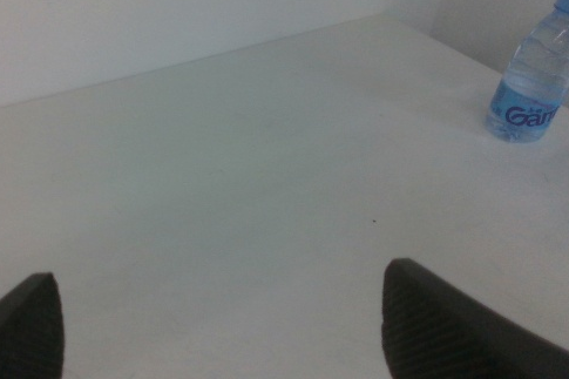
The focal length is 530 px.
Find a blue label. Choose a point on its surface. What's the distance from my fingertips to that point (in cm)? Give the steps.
Where the fingertips would meet: pixel (228, 306), depth ≈ 11.9 cm
Blue label: pixel (528, 113), depth ≈ 55.8 cm
Forward = object depth - fingertip depth = 55.8 - 11.9 = 43.9 cm
Right of the fingertips ≈ 32.8 cm
Down from the fingertips ≈ -8.9 cm
Distance = √(forward² + right² + down²) = √(43.9² + 32.8² + (-8.9)²) = 55.5 cm
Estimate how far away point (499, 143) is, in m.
0.63
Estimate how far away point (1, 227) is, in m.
0.49
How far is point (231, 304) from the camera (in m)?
0.44
